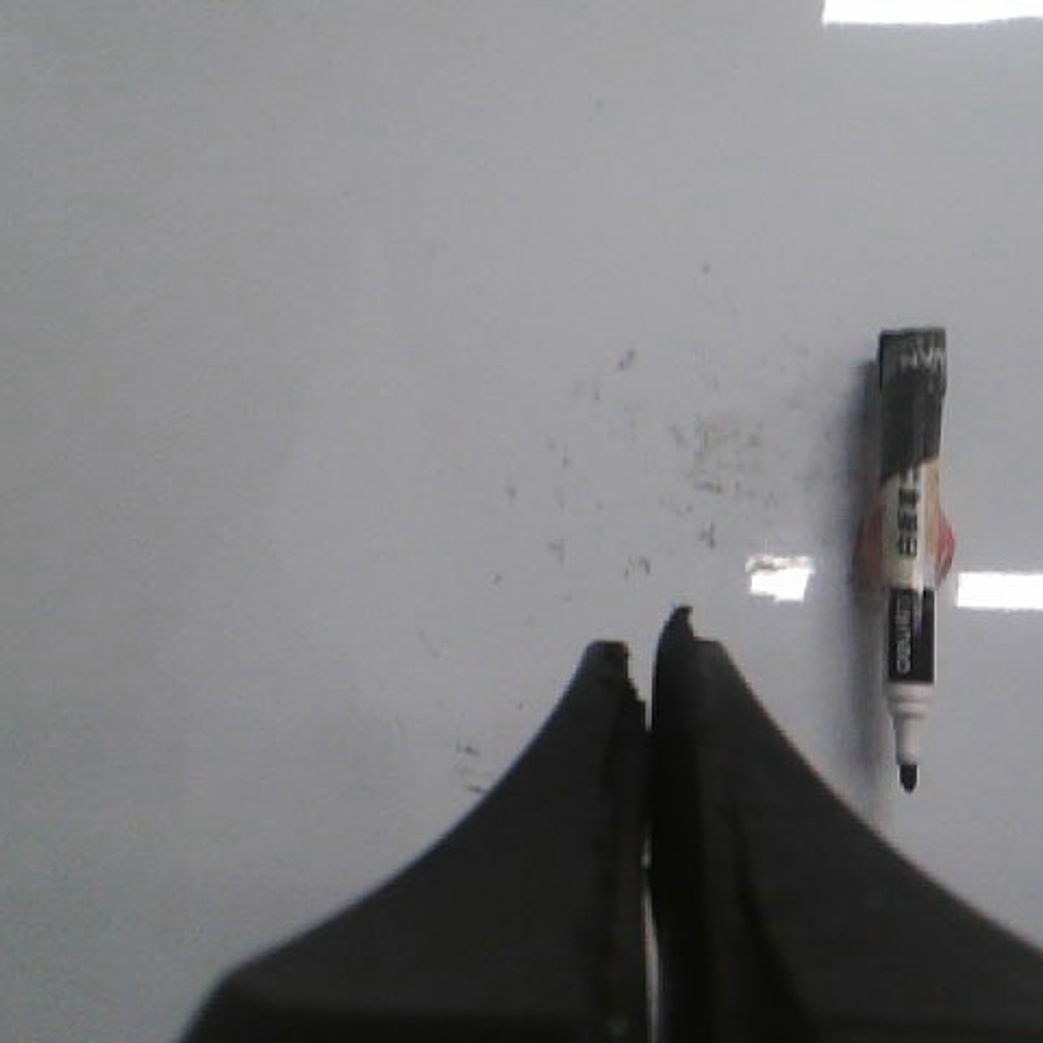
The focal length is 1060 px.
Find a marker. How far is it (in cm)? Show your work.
Pixel: (907, 516)
Opposite edges: (904, 331), (920, 731)
Size in the image = √((920 − 904)² + (731 − 331)²) = 400 px
True size ≈ 12.3 cm
Depth = focal length × true size / size in the image = 1060 × 12.3 / 400 = 32.6 cm
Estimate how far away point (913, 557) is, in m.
0.325
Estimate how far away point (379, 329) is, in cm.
36.8
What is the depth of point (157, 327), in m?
0.375
